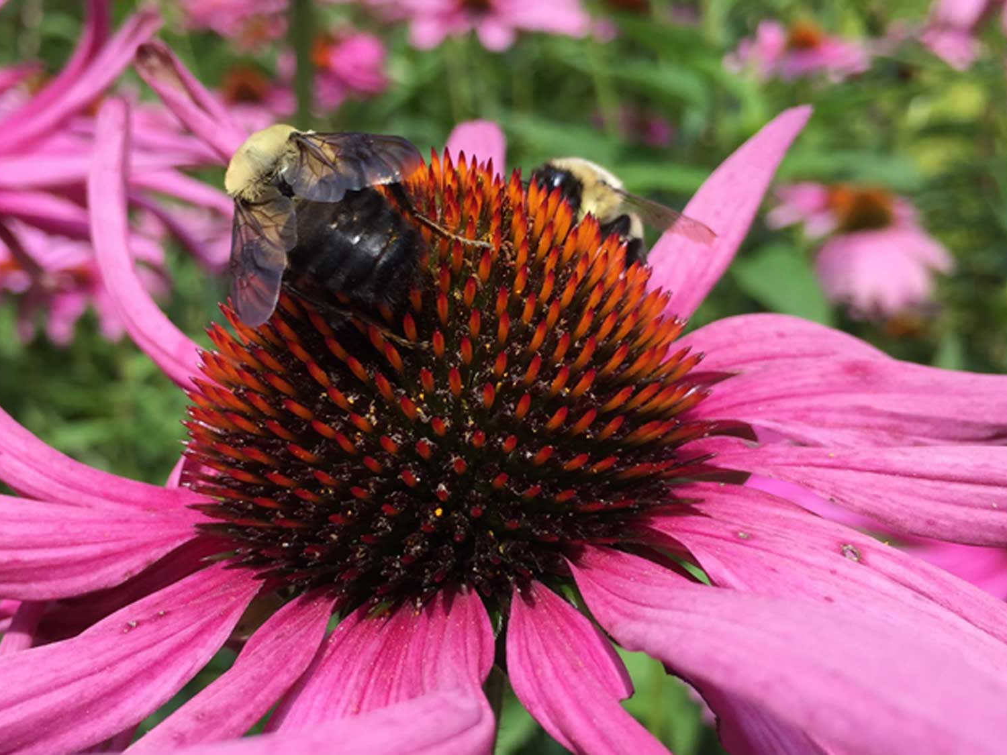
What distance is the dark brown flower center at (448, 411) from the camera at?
11.3 cm

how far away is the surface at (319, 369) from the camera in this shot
11.5 cm

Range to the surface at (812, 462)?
11.2 cm

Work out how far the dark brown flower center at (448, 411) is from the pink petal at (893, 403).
3.4 cm

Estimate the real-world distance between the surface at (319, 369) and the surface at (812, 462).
3.6 cm

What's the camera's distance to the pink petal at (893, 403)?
11.9 cm

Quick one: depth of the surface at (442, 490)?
10.9 cm

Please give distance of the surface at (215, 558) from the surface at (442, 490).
2.0 cm

